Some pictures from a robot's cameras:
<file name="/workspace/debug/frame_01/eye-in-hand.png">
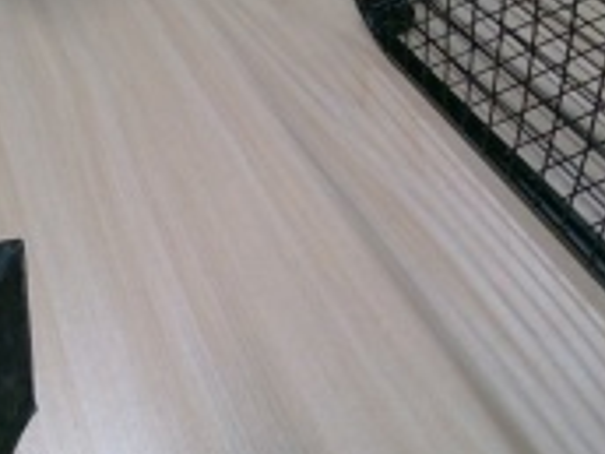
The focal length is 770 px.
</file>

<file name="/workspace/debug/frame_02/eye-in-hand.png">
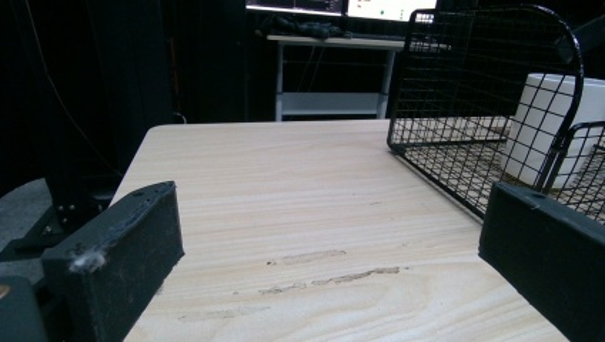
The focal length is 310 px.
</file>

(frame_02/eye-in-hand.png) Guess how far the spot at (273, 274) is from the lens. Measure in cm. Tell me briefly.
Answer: It's 20.1 centimeters away.
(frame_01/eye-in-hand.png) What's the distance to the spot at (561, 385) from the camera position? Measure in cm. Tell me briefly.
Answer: Roughly 20.9 centimeters from the viewpoint.
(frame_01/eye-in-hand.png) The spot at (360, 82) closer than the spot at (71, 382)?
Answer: no
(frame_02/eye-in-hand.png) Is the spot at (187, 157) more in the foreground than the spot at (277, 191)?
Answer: no
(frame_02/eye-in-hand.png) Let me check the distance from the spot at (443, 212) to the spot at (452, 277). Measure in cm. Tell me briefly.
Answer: Just about 8.6 centimeters.
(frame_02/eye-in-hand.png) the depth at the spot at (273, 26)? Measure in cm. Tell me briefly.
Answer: 164.9 centimeters, roughly.
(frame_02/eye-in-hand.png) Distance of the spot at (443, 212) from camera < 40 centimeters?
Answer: yes
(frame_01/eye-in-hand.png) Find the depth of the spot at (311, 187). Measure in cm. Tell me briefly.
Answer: Its depth is about 26.6 centimeters.
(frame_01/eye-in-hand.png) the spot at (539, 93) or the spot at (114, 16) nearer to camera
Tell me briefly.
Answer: It's the spot at (539, 93).
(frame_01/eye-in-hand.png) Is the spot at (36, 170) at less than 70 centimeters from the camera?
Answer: yes
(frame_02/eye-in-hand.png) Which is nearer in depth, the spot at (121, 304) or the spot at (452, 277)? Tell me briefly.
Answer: The spot at (121, 304) sits closer.
